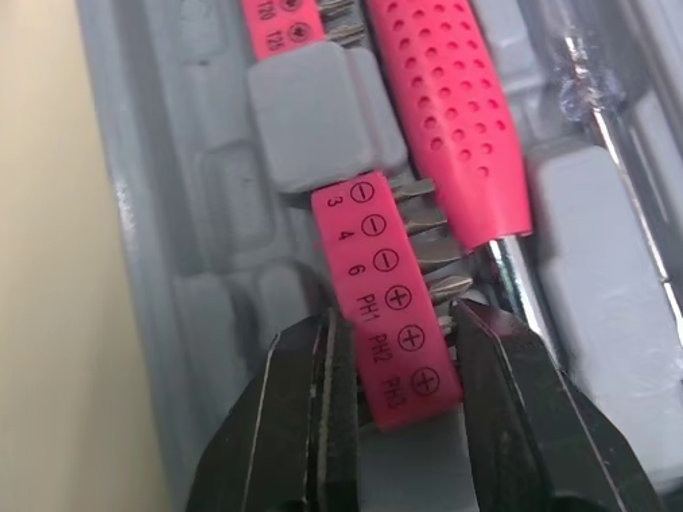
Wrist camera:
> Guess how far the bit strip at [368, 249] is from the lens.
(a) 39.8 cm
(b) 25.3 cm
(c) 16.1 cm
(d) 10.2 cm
d
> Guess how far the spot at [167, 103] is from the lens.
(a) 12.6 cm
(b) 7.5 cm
a
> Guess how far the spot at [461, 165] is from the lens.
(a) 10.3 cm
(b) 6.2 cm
a
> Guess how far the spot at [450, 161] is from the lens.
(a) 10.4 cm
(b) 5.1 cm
a
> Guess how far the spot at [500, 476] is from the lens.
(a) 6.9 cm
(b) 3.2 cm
a
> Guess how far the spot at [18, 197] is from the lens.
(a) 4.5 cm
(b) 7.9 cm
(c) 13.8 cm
c
